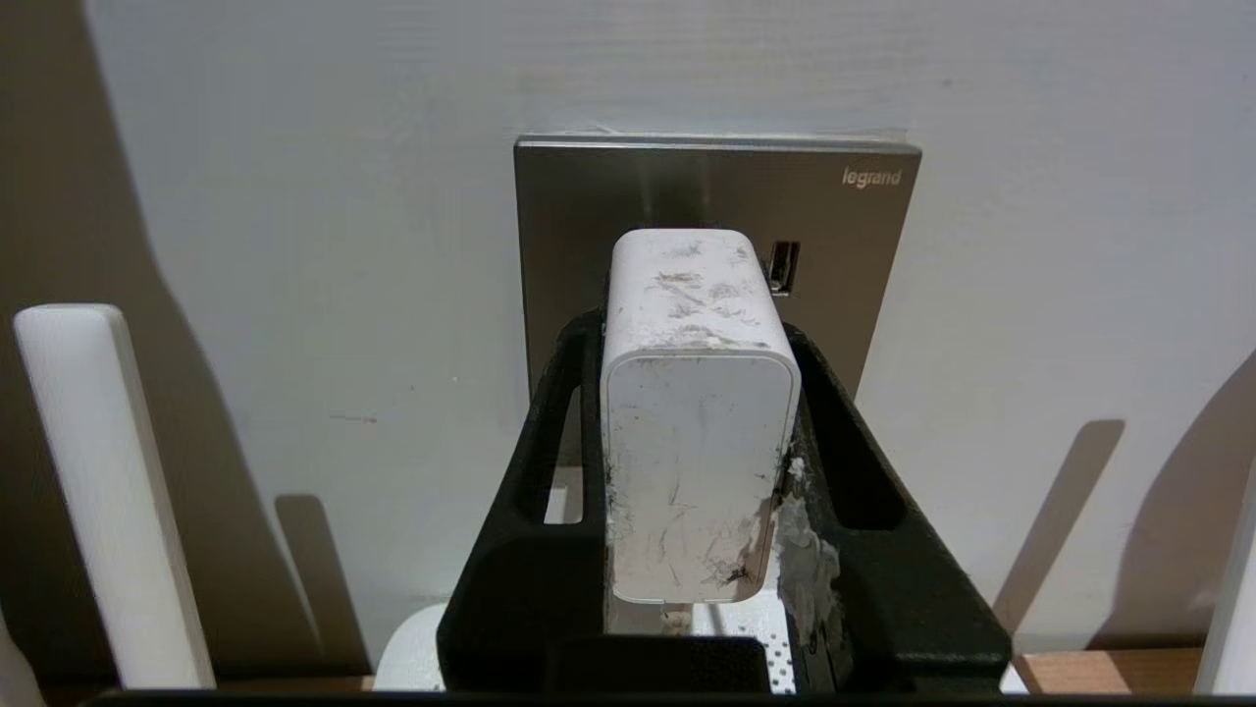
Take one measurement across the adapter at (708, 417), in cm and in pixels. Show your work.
Physical size ≈ 3.0 cm
Opposite edges: (601, 417), (796, 417)
Apparent size = 796 − 601 = 195 px
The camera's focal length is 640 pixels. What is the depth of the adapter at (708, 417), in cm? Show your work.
Depth = focal length × physical size ÷ apparent size = 640 × 3.0 ÷ 195 = 9.8 cm
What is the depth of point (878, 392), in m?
0.181
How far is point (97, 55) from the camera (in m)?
0.125
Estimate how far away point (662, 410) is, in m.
0.098
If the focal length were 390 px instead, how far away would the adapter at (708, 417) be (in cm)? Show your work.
Depth = focal length × physical size ÷ apparent size = 390 × 3.0 ÷ 195 = 6.0 cm
